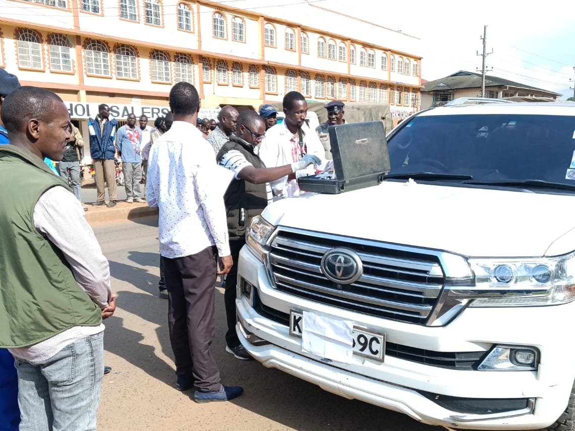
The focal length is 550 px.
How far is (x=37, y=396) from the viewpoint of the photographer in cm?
228

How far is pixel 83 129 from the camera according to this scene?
93.7 ft

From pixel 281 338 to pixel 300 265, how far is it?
44cm

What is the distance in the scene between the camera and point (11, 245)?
205 centimetres

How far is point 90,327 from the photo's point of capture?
2.24 meters

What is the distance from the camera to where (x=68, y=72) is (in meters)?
29.1

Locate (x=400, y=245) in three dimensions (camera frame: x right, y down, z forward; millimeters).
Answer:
(564, 151, 2718)

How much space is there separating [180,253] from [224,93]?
34796 mm

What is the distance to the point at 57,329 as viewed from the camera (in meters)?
2.13

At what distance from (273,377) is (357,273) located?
1621 mm

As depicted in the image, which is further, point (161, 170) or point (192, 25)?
point (192, 25)

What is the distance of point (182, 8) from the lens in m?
34.1

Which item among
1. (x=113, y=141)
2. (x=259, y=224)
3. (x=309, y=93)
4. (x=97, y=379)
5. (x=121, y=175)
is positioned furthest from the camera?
(x=309, y=93)

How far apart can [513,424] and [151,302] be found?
434 centimetres

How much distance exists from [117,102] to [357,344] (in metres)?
30.6

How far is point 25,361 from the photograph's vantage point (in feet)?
7.23

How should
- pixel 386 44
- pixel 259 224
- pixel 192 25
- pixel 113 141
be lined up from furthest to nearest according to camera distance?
pixel 386 44 → pixel 192 25 → pixel 113 141 → pixel 259 224

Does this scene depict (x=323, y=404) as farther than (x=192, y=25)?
No

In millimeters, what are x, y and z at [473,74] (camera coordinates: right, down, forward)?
(23955, -18073, 71314)

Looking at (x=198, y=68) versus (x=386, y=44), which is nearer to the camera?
(x=198, y=68)

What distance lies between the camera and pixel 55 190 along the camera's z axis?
2.08 m

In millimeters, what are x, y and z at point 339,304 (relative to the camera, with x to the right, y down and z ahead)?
(277, 477, 2921)

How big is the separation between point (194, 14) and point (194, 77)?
378cm
